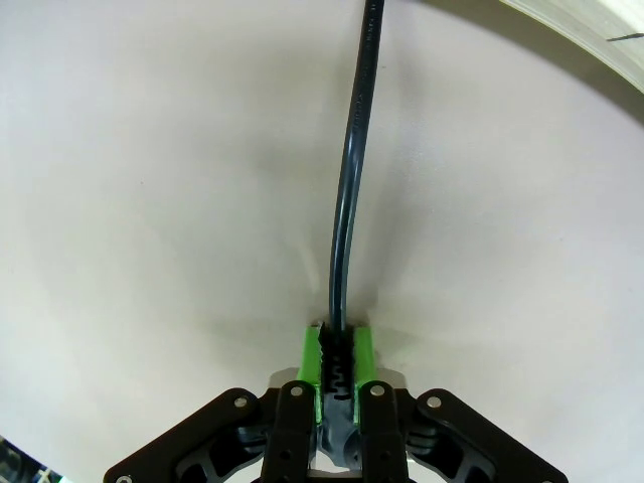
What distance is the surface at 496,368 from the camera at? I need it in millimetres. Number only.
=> 160
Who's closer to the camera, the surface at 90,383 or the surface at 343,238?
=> surface at 343,238
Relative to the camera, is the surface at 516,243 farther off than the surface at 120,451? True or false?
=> False
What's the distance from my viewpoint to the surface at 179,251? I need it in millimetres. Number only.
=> 148
